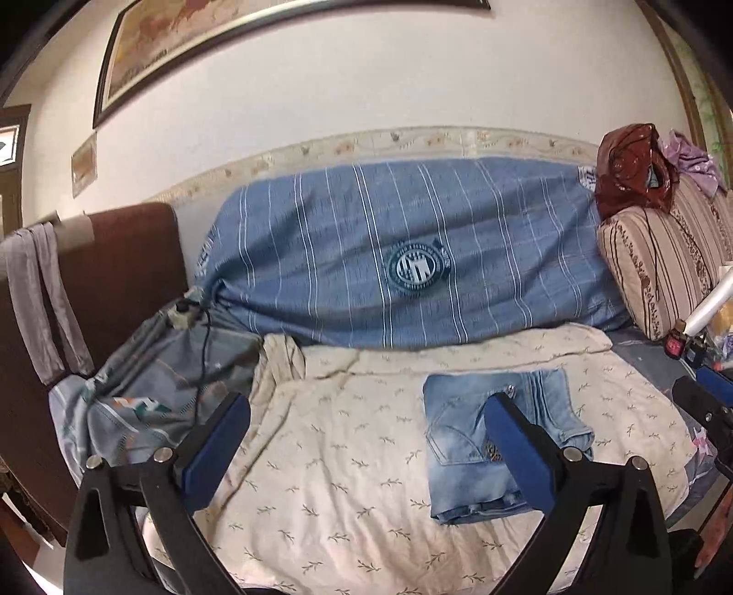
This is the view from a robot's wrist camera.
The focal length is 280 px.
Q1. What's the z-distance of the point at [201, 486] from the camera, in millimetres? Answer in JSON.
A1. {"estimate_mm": 63}

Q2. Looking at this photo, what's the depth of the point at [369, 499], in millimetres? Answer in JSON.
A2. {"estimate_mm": 299}

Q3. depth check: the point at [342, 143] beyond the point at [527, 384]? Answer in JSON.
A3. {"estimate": true}

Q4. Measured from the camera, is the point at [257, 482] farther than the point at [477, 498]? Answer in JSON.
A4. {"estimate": true}

